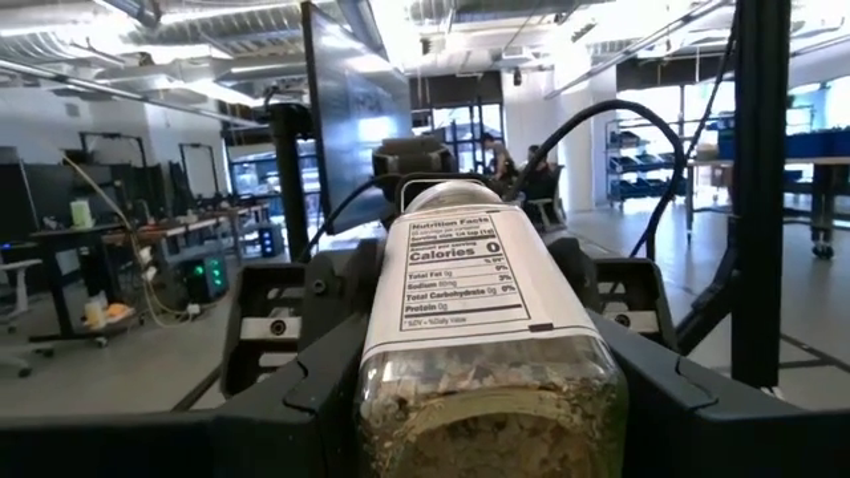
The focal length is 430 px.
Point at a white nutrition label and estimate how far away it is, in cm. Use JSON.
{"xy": [461, 290], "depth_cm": 8.9}
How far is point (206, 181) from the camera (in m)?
5.224
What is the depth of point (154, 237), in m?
3.925
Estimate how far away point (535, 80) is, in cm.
552.5
